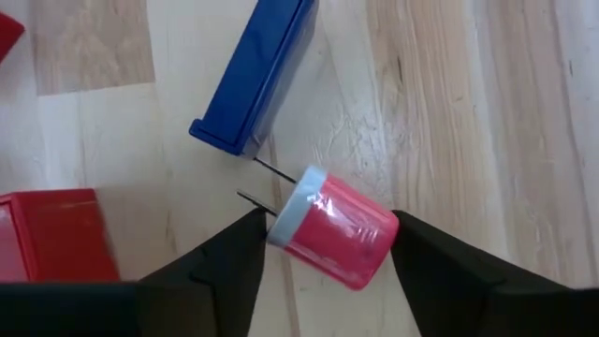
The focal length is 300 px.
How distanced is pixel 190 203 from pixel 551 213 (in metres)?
0.145

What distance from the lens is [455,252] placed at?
72 millimetres

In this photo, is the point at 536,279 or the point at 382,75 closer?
the point at 536,279

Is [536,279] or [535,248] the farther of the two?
[535,248]

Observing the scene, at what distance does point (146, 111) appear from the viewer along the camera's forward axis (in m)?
0.120

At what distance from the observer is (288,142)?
121 mm

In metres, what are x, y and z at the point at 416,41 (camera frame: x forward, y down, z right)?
(0.122, -0.052, 0.047)

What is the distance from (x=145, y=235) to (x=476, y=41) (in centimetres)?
15.4

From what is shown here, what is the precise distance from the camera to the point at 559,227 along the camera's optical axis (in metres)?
0.122

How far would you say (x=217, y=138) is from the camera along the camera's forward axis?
8.6cm

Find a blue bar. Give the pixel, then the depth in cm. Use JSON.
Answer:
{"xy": [259, 78], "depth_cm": 8.7}

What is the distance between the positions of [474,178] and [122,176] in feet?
0.459

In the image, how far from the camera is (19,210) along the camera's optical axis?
0.282ft

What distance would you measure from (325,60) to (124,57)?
80mm

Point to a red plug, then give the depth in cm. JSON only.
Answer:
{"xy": [334, 227], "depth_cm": 8.5}

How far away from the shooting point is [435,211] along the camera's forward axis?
0.397 ft

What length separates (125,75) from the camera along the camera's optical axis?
120mm

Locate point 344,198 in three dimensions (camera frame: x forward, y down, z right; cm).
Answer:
(8.7, 0.8, 1.3)

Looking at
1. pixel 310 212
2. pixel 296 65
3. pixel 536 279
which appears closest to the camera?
pixel 536 279
